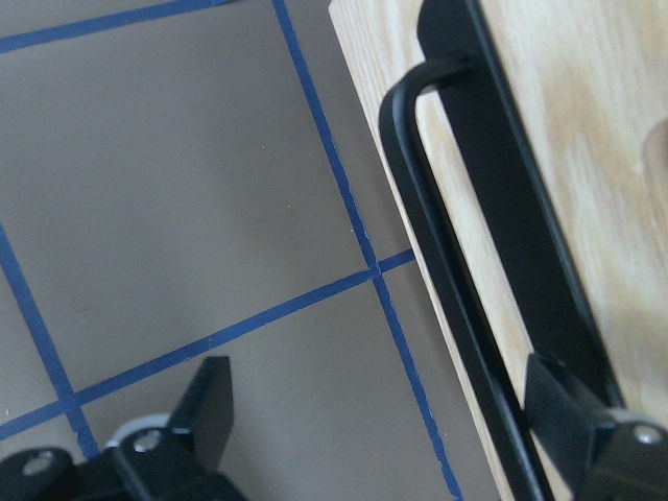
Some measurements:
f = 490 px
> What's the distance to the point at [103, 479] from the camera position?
0.095 m
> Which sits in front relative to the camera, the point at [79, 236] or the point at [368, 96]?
the point at [368, 96]
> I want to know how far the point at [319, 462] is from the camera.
0.386 m
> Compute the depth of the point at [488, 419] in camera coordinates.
0.144 m
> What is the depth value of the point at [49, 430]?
0.328 m
